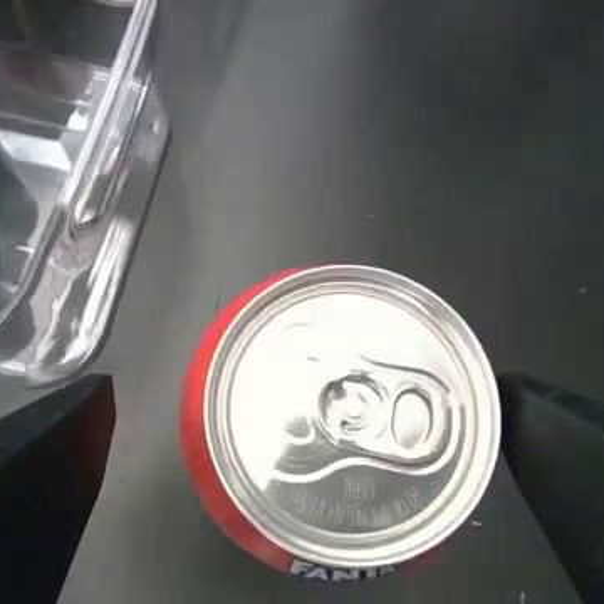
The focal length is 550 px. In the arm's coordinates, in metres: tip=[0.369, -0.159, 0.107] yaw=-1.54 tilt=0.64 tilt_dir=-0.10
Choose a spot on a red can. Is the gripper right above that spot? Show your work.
Red can: at (341, 425)
Going straight down, the gripper lands at: (308, 401)
Gap right in the image ≈ 0.004 m
Gap up in the image ≈ -0.005 m
Image right, in the arm's axes = (cos(yaw), sin(yaw)) = (cos(-1.54), sin(-1.54)) = (0.031, -1.000)
Image up, in the arm's axes = (-sin(yaw), cos(yaw)) = (1.000, 0.031)
Move = gap right × image right + gap up × image up = 0.004 × (0.031, -1.000) + (-0.005) × (1.000, 0.031) = (-0.005, -0.004) m
Goal = tip + move = (0.369, -0.159) + (-0.005, -0.004) = (0.364, -0.163) m
Length of the move = √((-0.005)² + (-0.004)²) = 0.006 m
Lined up (within 0.02 m)? 0.006 < 0.02, so yes
